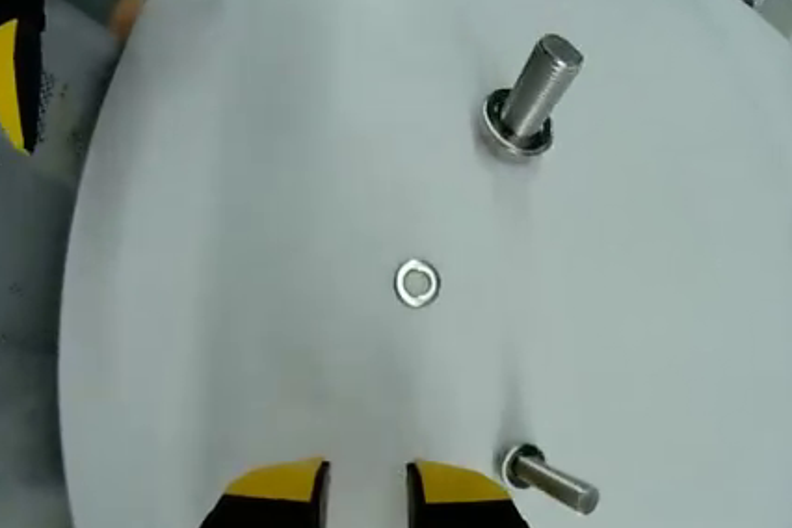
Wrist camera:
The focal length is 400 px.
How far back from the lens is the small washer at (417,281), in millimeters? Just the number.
161

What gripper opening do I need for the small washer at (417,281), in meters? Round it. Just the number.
0.02

